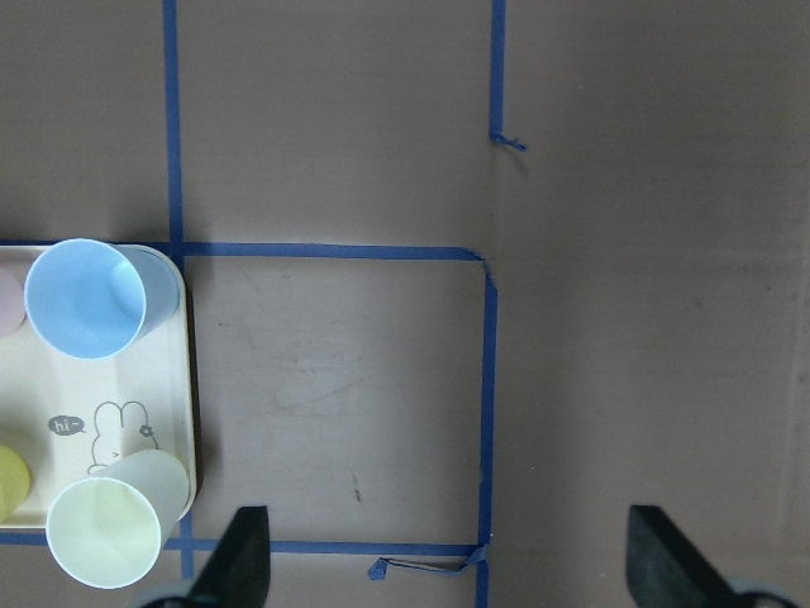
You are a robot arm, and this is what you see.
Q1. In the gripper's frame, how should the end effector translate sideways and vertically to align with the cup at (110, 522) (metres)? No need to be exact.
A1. Left 0.22 m; down 0.12 m.

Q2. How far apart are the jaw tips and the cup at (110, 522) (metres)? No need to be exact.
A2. 0.35 m.

